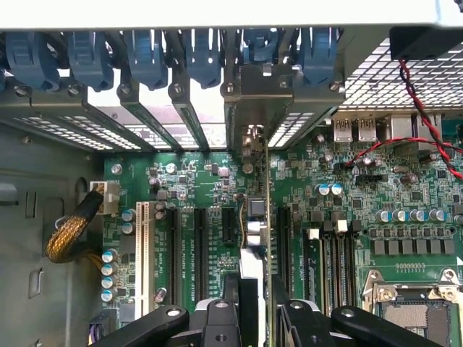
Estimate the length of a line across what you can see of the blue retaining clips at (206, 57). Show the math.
Real size ≈ 1.1 cm
Endpoints: (186, 59), (219, 57)
Size in pixels = √((219 - 186)² + (59 - 57)²) = 33 px
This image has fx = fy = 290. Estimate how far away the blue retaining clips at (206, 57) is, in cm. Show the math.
Depth = focal length · real size / size in pixels = 290 · 1.1 / 33 = 9.7 cm
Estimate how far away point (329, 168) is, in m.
0.218
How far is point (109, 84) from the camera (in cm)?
10.7
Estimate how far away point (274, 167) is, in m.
0.219
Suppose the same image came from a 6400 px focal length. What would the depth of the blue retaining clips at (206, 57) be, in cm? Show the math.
Depth = focal length · real size / size in pixels = 6400 · 1.1 / 33 = 213.3 cm
